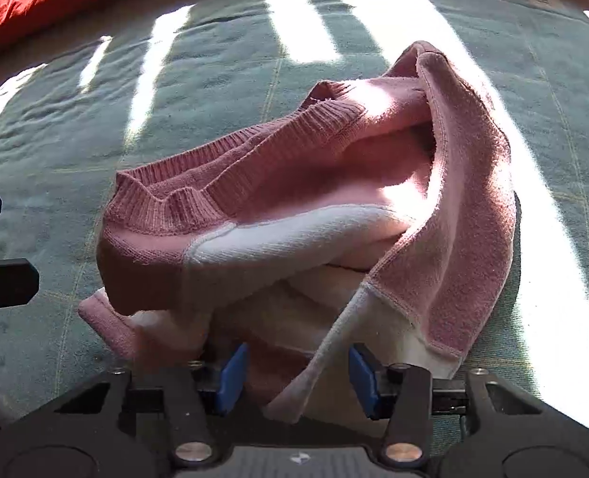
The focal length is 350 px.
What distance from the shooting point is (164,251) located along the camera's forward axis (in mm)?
173

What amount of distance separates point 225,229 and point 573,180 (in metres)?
0.318

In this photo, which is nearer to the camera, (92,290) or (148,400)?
(148,400)

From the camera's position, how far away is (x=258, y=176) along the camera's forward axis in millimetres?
213

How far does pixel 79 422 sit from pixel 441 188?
19.5cm

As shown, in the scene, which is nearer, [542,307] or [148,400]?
[148,400]

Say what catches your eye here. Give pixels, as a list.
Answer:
- sweater [311, 207]

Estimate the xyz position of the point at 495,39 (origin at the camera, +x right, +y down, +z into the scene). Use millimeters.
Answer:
(248, -257, 342)

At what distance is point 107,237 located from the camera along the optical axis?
0.173 meters

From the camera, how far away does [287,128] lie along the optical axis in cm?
20.9

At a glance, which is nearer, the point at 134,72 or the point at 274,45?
the point at 274,45

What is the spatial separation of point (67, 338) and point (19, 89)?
1.957 feet

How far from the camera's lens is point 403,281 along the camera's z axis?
6.76 inches

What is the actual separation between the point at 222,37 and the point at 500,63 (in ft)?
1.141

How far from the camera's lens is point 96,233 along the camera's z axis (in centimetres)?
32.7

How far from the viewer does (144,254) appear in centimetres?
17.2

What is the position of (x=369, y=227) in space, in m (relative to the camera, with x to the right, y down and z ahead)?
(0.038, -0.006, 0.179)

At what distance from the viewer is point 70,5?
21.71 inches
